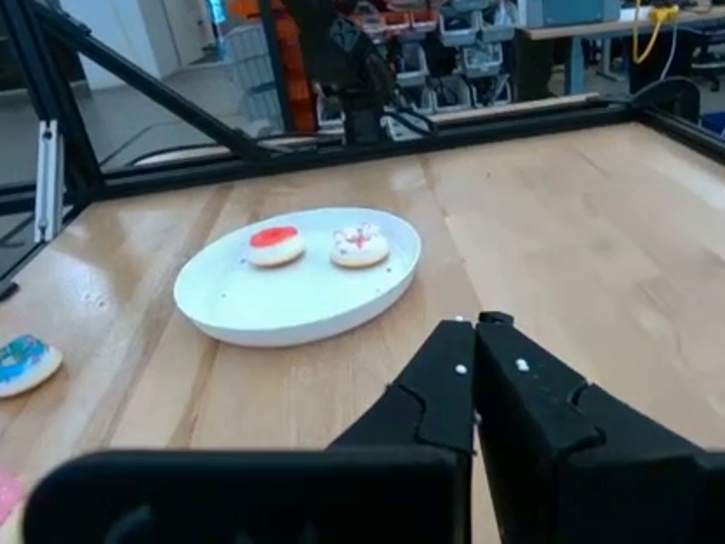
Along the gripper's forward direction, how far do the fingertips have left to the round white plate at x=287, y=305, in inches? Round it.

11 inches

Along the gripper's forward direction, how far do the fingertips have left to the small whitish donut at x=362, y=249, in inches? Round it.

13 inches

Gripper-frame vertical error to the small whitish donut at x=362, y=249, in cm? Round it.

down: 12 centimeters

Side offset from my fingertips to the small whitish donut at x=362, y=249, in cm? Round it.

left: 6 centimeters

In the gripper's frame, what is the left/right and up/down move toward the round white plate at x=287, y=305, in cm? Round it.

left: 11 centimeters / down: 14 centimeters

